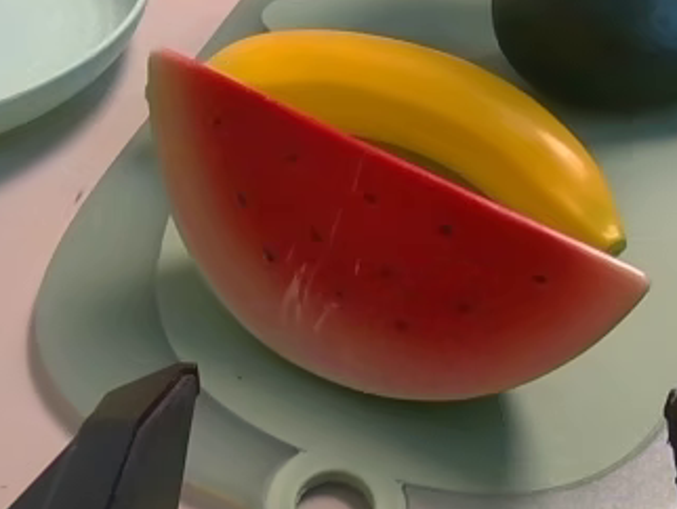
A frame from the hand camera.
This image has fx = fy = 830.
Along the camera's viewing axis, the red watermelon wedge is 186 mm out.
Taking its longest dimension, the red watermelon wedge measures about 103 mm.
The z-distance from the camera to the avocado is 289 mm.
